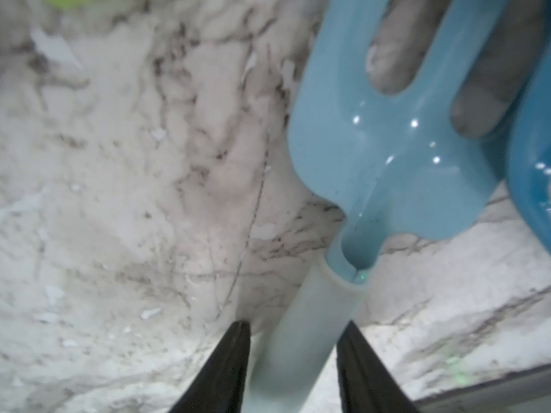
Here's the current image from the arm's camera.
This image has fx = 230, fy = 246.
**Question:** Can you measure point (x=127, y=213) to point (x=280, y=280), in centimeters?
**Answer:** 5.7 cm.

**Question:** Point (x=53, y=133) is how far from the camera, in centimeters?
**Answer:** 6.8 cm.

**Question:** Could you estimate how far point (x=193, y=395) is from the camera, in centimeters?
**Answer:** 6.2 cm.

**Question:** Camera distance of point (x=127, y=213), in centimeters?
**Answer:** 7.8 cm.

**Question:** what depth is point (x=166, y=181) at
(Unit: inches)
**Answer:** 2.9 in.

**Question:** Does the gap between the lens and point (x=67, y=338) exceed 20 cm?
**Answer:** No.

